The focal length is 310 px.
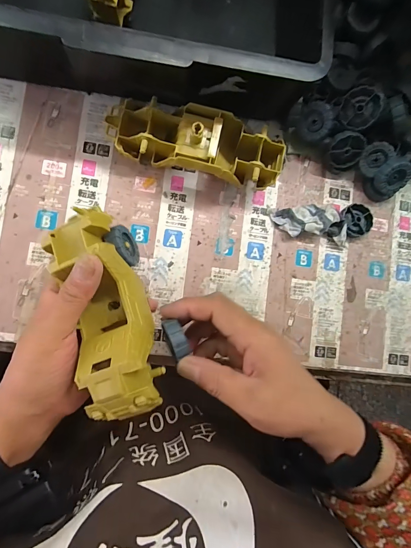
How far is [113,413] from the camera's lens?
0.740 feet

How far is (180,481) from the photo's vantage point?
0.245m

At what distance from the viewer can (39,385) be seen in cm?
22.0

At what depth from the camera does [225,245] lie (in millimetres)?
352

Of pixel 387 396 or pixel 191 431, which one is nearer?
pixel 191 431

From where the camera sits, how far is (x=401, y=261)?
1.255ft

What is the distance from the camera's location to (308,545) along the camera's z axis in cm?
19.1

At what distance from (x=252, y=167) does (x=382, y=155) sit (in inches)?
6.42

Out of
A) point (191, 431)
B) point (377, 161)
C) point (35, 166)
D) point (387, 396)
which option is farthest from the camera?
point (387, 396)

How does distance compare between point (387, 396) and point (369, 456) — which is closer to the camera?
point (369, 456)

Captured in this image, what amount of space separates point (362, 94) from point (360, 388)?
98.8 cm

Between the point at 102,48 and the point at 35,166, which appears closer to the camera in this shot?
the point at 102,48

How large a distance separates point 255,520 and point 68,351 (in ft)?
0.571

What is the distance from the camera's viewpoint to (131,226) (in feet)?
1.102

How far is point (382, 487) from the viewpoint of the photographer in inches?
9.73

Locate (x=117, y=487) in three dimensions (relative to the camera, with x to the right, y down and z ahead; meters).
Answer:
(-0.065, 0.157, 0.229)

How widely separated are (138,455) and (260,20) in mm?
480

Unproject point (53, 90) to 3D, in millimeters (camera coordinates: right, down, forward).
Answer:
(-163, -197, 332)

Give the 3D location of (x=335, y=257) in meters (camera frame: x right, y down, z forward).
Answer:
(0.155, -0.020, 0.370)

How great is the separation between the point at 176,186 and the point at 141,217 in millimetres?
52

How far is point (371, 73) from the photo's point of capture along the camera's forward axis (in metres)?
0.363

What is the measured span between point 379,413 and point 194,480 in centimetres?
102.1

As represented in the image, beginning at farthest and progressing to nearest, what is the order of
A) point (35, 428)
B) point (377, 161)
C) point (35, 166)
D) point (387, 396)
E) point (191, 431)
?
point (387, 396)
point (377, 161)
point (35, 166)
point (191, 431)
point (35, 428)
